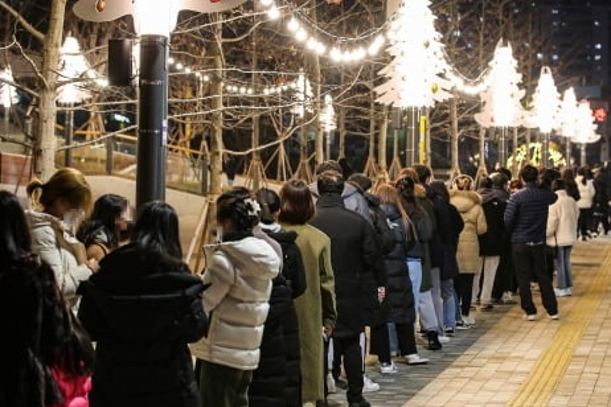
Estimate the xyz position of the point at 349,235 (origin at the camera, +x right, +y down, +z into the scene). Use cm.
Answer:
(36, 27, 1196)

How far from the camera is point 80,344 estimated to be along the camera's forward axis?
6.61m

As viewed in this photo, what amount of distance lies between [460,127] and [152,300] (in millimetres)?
56156

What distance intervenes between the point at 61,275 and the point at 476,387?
6537 mm

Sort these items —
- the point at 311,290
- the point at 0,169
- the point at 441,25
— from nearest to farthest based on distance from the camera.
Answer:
the point at 311,290 < the point at 0,169 < the point at 441,25

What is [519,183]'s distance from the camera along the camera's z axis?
79.0 ft

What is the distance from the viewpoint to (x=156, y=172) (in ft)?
30.3

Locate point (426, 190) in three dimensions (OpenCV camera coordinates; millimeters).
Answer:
(1374, -143, 16572)

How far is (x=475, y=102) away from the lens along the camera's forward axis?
47845 mm

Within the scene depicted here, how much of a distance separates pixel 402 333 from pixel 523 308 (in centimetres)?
540

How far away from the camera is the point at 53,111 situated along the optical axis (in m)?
13.2

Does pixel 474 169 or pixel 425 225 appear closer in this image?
pixel 425 225

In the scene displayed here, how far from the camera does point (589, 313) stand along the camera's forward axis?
2079 centimetres

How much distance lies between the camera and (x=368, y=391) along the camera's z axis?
13.3 meters

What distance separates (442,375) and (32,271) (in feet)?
28.5

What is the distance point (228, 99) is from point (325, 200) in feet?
57.3

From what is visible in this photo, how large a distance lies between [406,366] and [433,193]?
2.44 m

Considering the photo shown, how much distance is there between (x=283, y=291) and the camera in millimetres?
9116

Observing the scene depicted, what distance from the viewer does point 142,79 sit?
9.35 m

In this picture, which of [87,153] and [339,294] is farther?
[87,153]

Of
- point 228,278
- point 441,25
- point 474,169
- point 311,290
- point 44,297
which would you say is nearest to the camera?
point 44,297

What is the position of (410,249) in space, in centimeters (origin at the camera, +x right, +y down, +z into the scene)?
(109, 47, 1513)
